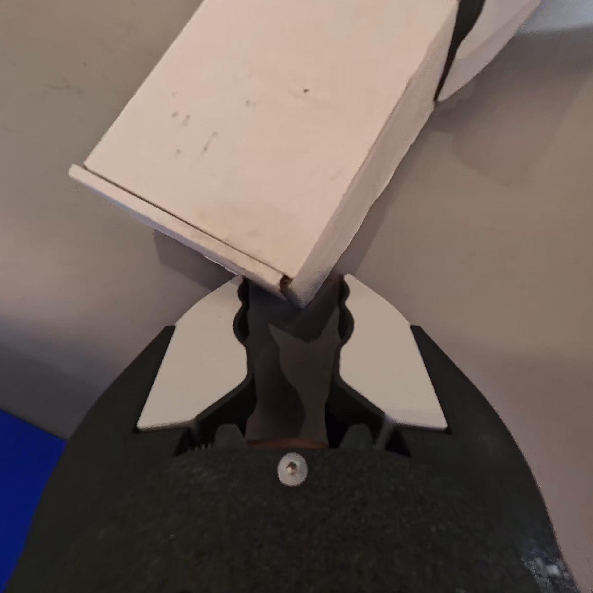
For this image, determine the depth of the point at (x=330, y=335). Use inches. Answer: 6 inches.
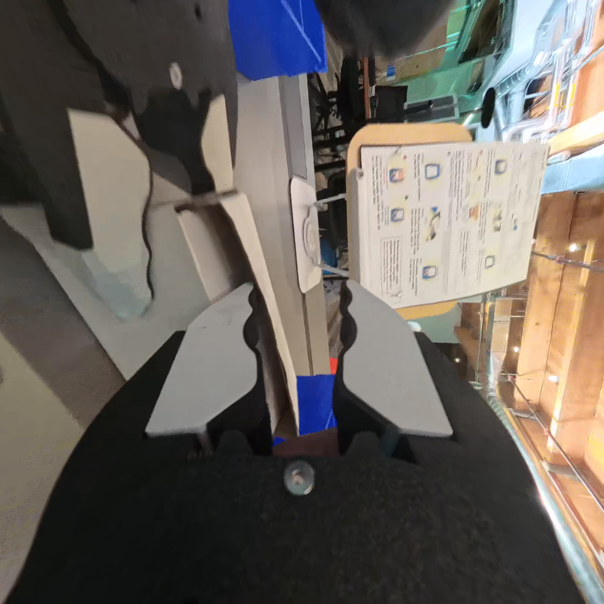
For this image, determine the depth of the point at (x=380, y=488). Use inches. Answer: 2 inches.
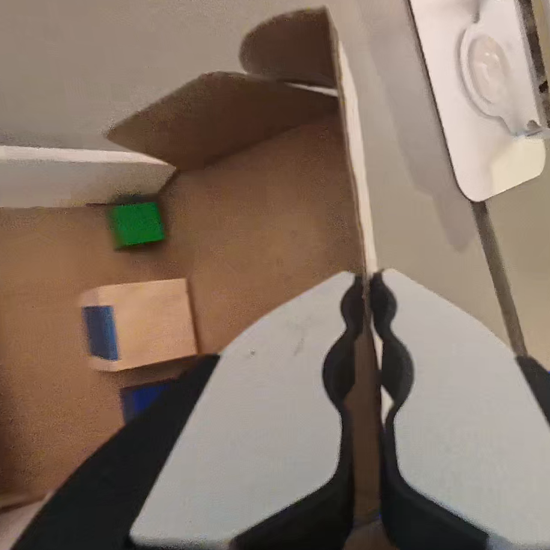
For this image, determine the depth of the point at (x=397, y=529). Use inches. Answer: 3 inches.
